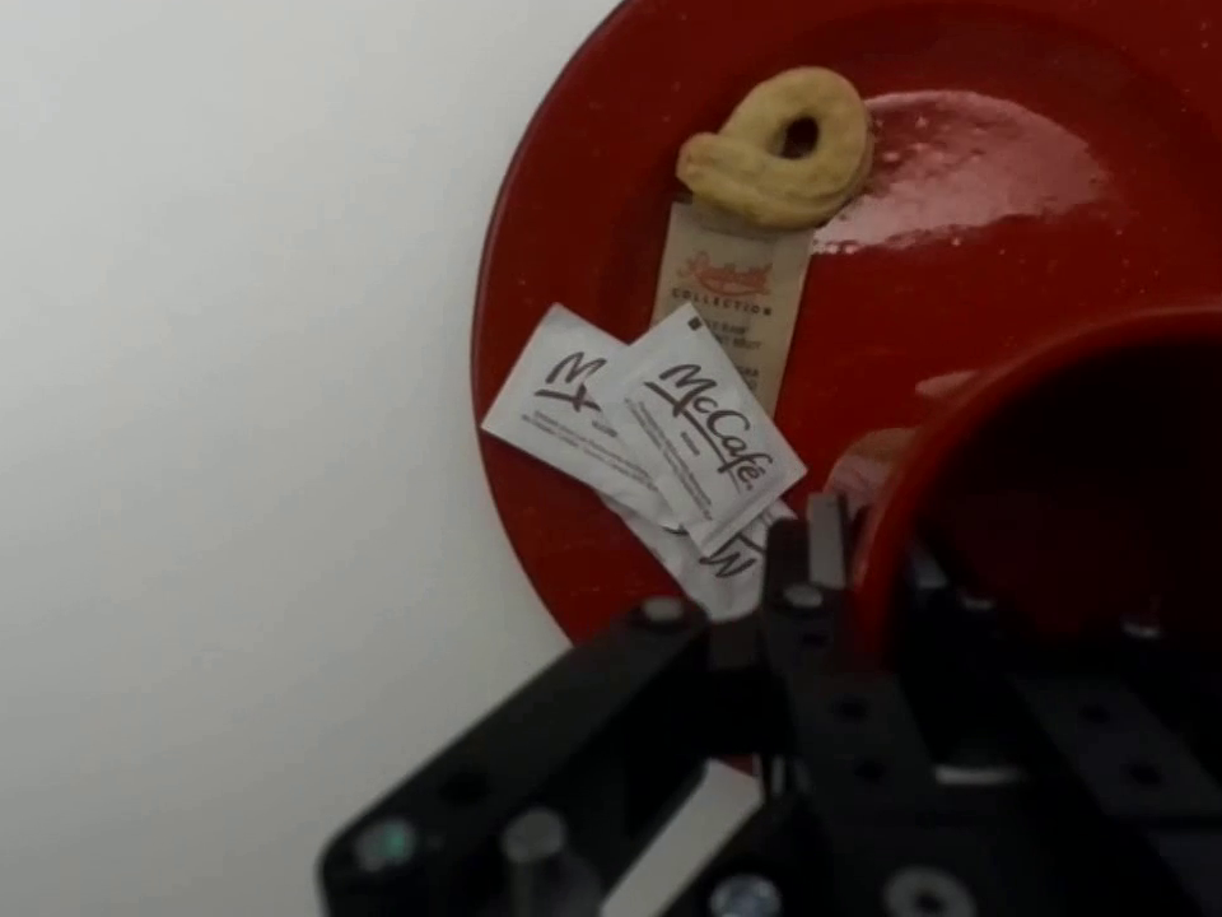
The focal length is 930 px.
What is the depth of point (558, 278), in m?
0.261
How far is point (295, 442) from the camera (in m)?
0.294
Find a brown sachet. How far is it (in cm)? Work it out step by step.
Position in the image: (733, 293)
Endpoints: (655, 287), (795, 320)
Span in pixels = sqrt((795 - 655)**2 + (320 - 287)**2) = 144 px
Actual span ~ 4.2 cm
Depth = focal length * actual span / span in pixels = 930 * 4.2 / 144 = 27.1 cm
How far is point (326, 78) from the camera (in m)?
0.280
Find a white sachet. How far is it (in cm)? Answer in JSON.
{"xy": [700, 429], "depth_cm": 26.6}
